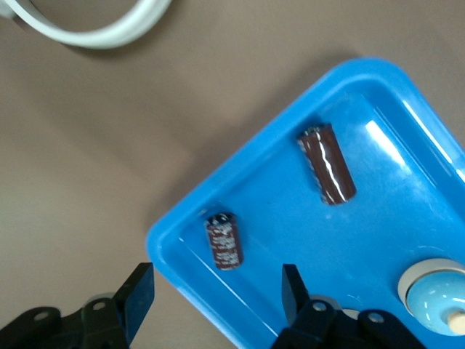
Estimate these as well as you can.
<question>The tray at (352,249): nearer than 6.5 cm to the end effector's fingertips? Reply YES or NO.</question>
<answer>NO</answer>
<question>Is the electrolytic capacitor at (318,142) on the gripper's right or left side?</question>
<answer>right</answer>
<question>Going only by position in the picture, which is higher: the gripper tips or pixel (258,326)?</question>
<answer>the gripper tips</answer>
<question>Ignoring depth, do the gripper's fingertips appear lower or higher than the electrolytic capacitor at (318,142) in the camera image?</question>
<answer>lower</answer>
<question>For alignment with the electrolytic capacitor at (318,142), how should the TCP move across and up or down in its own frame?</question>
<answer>right by 7.3 cm, up by 8.4 cm</answer>
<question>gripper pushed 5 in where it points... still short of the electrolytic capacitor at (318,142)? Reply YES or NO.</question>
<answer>NO</answer>
